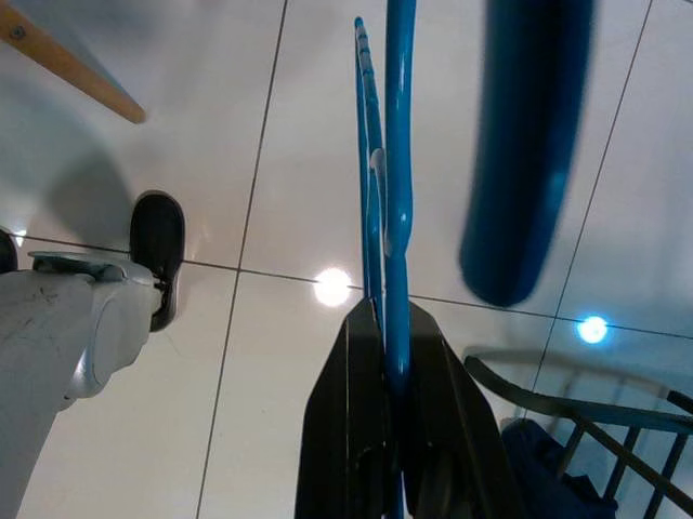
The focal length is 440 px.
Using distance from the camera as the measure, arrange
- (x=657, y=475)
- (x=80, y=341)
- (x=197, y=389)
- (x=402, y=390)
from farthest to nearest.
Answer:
1. (x=197, y=389)
2. (x=657, y=475)
3. (x=80, y=341)
4. (x=402, y=390)

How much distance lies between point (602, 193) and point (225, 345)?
2.124 feet

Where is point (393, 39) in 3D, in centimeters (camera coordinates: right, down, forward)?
(0.7, -3.4, 7.0)

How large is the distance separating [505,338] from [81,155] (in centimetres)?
69.4

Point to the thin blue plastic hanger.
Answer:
(389, 162)

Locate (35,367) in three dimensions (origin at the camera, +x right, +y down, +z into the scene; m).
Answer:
(-0.152, 0.055, 0.210)

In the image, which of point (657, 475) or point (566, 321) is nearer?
point (657, 475)

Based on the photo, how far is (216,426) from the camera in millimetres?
679

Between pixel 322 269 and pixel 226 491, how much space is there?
1.297 feet

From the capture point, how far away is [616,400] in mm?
828

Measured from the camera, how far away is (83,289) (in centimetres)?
28.8

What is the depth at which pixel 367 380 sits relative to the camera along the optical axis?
0.072 meters

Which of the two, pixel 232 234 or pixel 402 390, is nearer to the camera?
pixel 402 390

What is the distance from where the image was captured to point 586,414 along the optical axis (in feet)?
2.101

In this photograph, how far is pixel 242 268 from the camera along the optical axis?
64.3 cm

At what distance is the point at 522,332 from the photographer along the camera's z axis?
29.18 inches

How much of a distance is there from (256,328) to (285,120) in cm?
30.8

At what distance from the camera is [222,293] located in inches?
25.39
